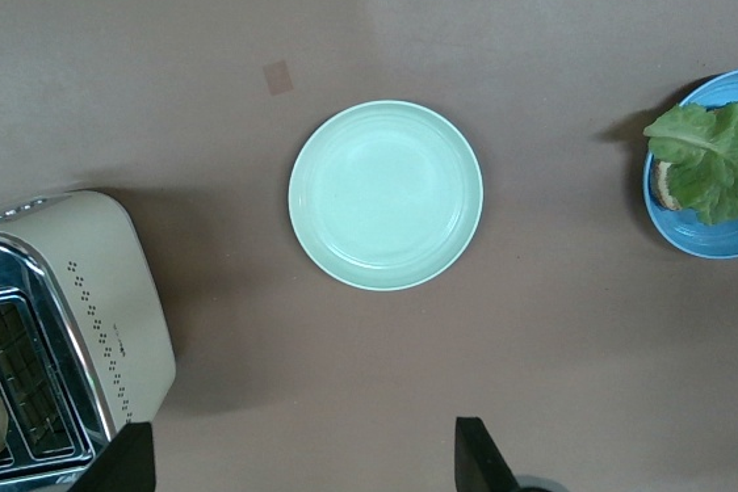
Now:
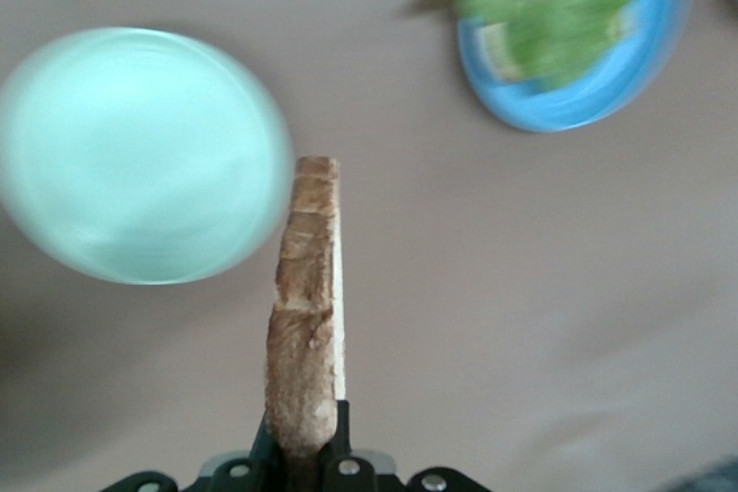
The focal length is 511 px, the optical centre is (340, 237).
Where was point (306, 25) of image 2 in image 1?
[524, 129]
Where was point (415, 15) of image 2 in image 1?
[609, 141]
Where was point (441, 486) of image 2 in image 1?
on the gripper
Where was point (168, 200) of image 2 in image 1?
[383, 227]
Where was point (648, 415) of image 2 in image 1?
out of view
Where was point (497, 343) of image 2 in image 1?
[598, 429]
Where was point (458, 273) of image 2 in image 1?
[582, 355]
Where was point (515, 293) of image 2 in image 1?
[626, 388]
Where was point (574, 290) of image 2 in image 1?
[681, 404]
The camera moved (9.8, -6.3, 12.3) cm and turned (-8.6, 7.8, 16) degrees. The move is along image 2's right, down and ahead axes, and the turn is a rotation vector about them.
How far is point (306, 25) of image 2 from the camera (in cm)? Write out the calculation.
Same point in image 1: (524, 129)
Lens distortion: small
With the camera's turn undone = (524, 129) rotated by (8.6, -7.8, -16) degrees = (409, 13)
Shift in x = 409 - 306 = 103 px
Pixels from centre = 409 - 340 = 69 px
Depth = (focal length × move right - pixels from centre × move ahead) / shift = (511 × 9.8 - 69 × 12.3) / 103 = (5007.8 - 848.7) / 103 = 4159.1 / 103 = 40.4 cm
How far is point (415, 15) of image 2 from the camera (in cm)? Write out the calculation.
Same point in image 1: (609, 141)
Lens distortion: small
With the camera's turn undone = (609, 141) rotated by (8.6, -7.8, -16) degrees = (491, 6)
Shift in x = 491 - 415 = 76 px
Pixels from centre = 491 - 340 = 151 px
Depth = (focal length × move right - pixels from centre × move ahead) / shift = (511 × 9.8 - 151 × 12.3) / 76 = (5007.8 - 1857.3) / 76 = 3150.5 / 76 = 41.5 cm
